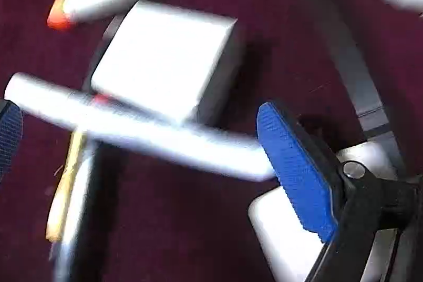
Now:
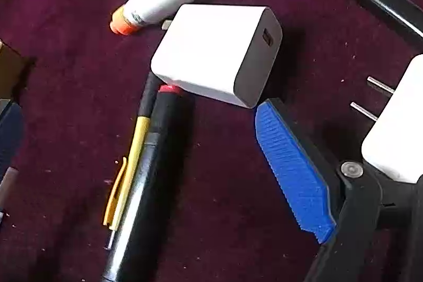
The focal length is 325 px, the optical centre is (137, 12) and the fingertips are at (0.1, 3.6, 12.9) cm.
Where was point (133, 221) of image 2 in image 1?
[77, 233]
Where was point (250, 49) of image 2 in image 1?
[213, 69]
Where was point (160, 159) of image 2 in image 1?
[104, 172]
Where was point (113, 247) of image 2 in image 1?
[55, 258]
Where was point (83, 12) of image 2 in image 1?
out of view
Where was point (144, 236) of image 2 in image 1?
[89, 247]
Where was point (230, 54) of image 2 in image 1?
[191, 73]
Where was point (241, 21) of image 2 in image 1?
[203, 35]
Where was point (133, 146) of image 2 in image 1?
[70, 154]
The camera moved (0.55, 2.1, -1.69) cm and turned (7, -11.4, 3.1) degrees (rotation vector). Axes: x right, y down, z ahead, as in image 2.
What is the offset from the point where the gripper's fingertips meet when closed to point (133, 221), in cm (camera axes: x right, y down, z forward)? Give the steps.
Match in image 1: (77, 233)
Lens distortion: too large to triangulate
Depth: about 13.2 cm
Right of the camera: about -0.2 cm
Down from the camera: about 10.0 cm
Offset = (right, down, depth) - fingertips = (-0.2, 10.0, 13.2) - (0.1, 3.6, 12.9) = (-0.3, 6.4, 0.3) cm
Is that point where the fingertips would close? no
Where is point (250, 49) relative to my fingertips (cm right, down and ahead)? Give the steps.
Match in image 1: (213, 69)
Lens distortion: small
Without the rotation = (213, 69) rotated by (-7, 11.4, -3.1) degrees = (294, 110)
Parallax in y = 110 - 49 = 61 px
Pixels from centre = 110 - 12 = 98 px
Depth = (focal length * move down - pixels from centre * move ahead) / parallax = (325 * 2.1 - 98 * (-1.69)) / 61 = (682.5 - (-165.62)) / 61 = 848.12 / 61 = 13.9 cm
Right of the camera: about 5.1 cm
Down from the camera: about 1.7 cm
Offset = (right, down, depth) - fingertips = (5.1, 1.7, 13.9) - (0.1, 3.6, 12.9) = (5.0, -1.9, 1.0) cm
Is that point where the fingertips would close? maybe
